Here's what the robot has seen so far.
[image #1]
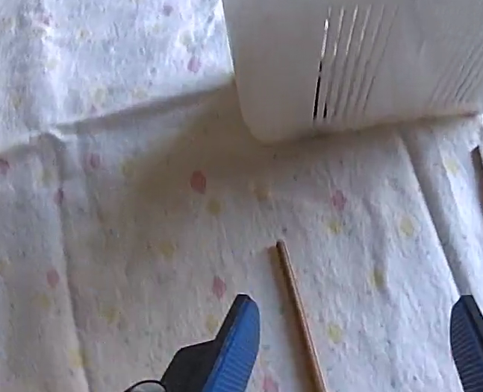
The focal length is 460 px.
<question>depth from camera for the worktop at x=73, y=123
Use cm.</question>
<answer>24.1 centimeters</answer>
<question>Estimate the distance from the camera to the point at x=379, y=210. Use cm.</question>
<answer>21.0 centimeters</answer>
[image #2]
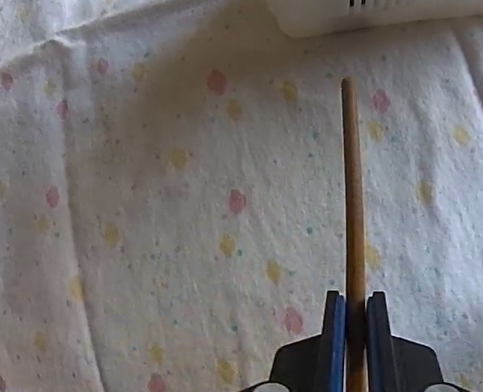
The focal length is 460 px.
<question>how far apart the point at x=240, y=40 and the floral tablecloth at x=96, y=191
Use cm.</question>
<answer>8.8 centimeters</answer>
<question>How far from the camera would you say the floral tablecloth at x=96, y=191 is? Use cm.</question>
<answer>19.1 centimeters</answer>
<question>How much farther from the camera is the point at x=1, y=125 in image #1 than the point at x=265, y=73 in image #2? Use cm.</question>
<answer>6.3 centimeters</answer>
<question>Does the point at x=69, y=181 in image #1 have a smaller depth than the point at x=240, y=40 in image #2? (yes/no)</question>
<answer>no</answer>
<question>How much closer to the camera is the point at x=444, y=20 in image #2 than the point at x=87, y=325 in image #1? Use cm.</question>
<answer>3.1 centimeters</answer>
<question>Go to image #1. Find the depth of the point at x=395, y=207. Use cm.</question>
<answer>21.0 centimeters</answer>
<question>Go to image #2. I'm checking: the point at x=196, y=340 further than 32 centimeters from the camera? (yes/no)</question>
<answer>no</answer>
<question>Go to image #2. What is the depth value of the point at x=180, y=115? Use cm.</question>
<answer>19.0 centimeters</answer>
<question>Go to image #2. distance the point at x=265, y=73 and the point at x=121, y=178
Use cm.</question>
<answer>7.4 centimeters</answer>
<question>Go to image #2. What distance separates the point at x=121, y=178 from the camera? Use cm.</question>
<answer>19.0 centimeters</answer>
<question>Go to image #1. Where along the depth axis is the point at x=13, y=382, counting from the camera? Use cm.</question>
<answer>19.9 centimeters</answer>
